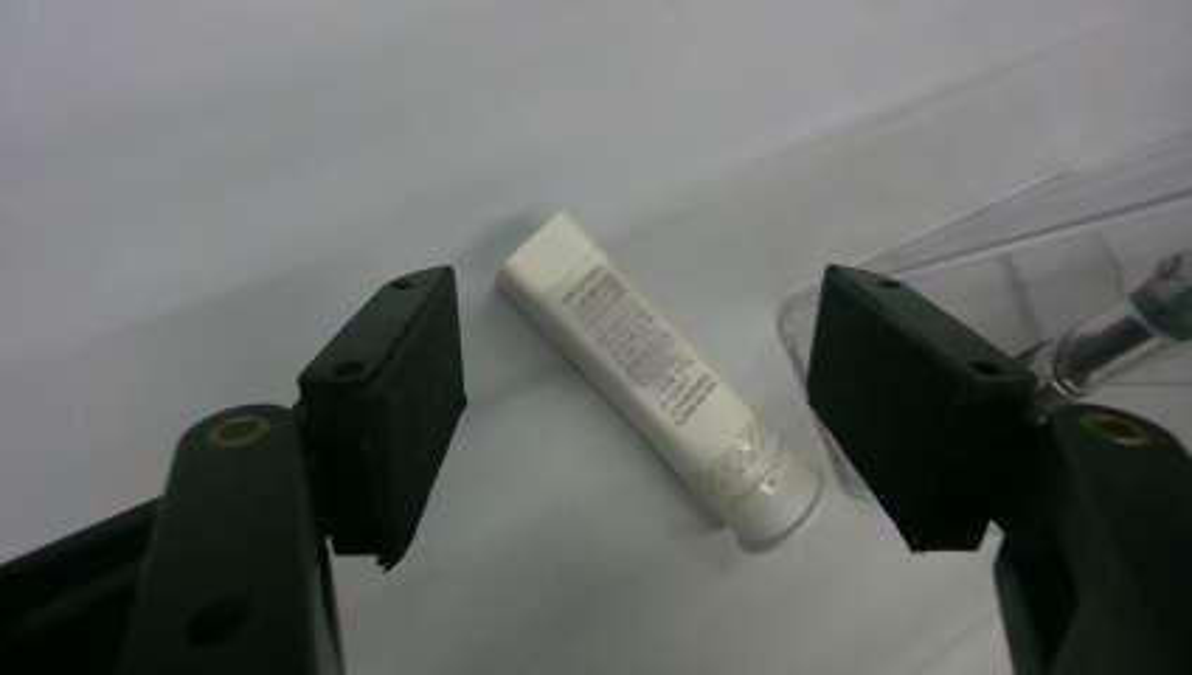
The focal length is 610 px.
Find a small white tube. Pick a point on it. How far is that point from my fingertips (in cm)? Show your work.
Where the fingertips would meet: pixel (651, 372), depth ≈ 11.2 cm
Small white tube: pixel (656, 378), depth ≈ 13.1 cm
Ahead = object depth − fingertip depth = 13.1 − 11.2 = 1.9 cm
Right of the fingertips ≈ 0.3 cm
Down from the fingertips ≈ 0.2 cm
Distance = √(ahead² + right² + down²) = √(1.9² + 0.3² + 0.2²) = 1.9 cm
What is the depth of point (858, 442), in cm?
9.9
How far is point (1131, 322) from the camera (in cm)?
10.7
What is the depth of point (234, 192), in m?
0.13
